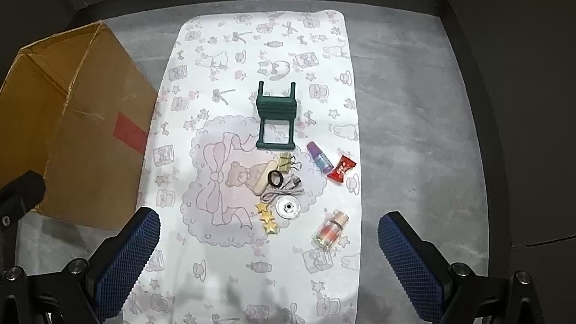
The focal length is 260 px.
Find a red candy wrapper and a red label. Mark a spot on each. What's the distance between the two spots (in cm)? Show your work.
Red candy wrapper: at (346, 163), depth ≈ 41.2 cm
Red label: at (128, 133), depth ≈ 40.2 cm
Difference in the image plane ≈ 36.7 cm
Depth difference = 41.2 - 40.2 = 1.0 cm
Straight-line distance = √(difference in the image plane² + depth difference²) = √(36.7² + 1.0²) = 36.7 cm
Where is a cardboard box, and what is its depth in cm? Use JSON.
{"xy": [71, 114], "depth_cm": 26.3}
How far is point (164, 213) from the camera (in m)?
0.414
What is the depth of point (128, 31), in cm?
61.6
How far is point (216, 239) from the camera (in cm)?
39.2
